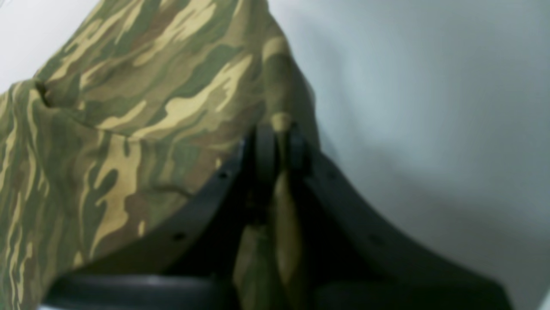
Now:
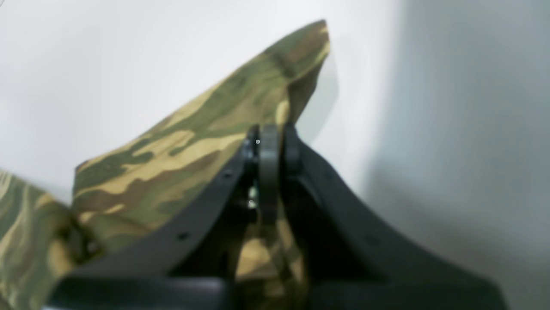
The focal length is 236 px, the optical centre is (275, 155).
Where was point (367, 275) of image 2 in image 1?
on the gripper
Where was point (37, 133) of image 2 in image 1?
out of view
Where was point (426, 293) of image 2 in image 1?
on the gripper
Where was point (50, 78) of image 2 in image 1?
out of view
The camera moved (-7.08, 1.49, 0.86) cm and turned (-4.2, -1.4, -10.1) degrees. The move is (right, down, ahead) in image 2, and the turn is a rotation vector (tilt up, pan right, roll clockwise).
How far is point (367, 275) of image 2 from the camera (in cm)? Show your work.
Match in image 1: it moves with the camera, so can't triangulate
Depth by eye: about 5.1 cm
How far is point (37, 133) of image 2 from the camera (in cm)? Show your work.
Match in image 1: out of view, so can't triangulate
Depth by eye: about 19.3 cm
